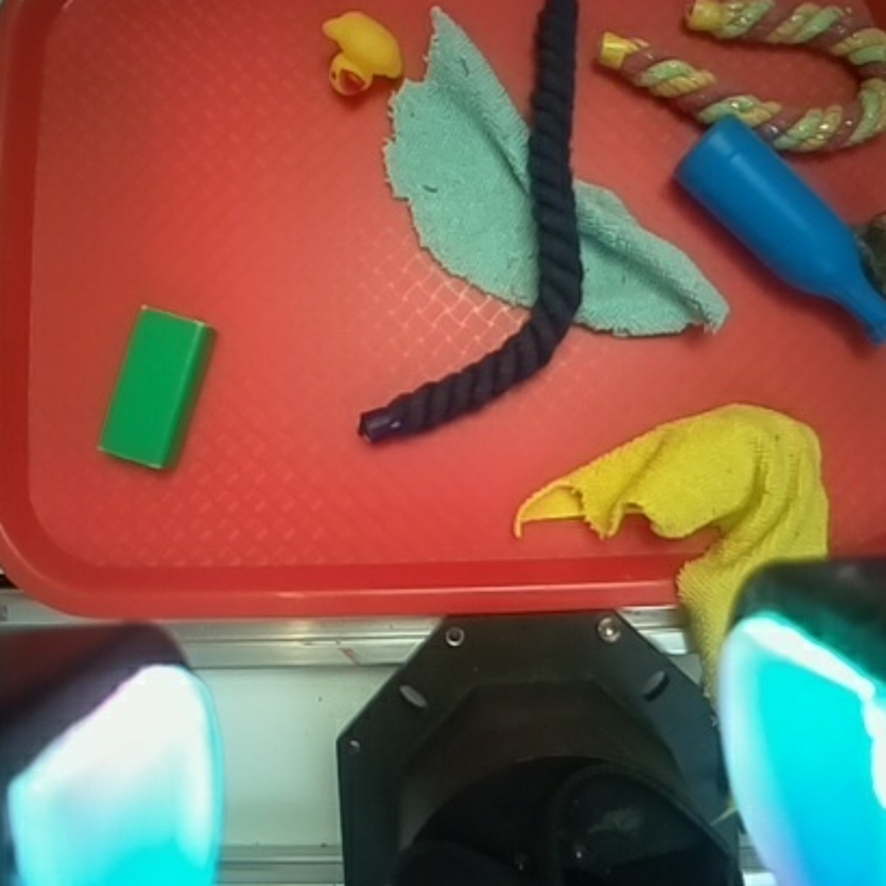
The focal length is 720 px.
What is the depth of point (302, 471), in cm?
31.2
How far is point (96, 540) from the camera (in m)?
0.309
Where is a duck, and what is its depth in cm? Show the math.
Location: (362, 50)
Opposite edges: (348, 14), (372, 86)
Size in the image = sqrt((372 - 348)**2 + (86 - 14)**2) = 76 px
Physical size ~ 3.3 cm
Depth = focal length * physical size / size in the image = 720 * 3.3 / 76 = 31.3 cm
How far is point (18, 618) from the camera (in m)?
0.309
